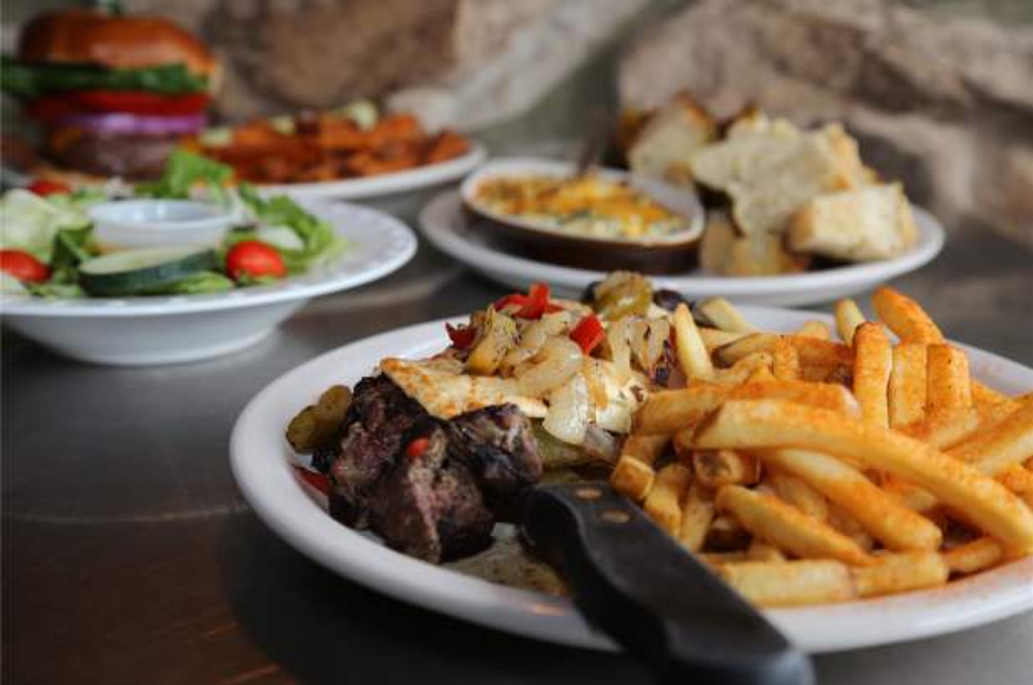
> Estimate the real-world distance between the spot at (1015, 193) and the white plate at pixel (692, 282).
~36.6 centimetres.
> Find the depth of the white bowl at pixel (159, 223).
~80.4 centimetres.
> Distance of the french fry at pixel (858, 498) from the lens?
~52.5 centimetres.
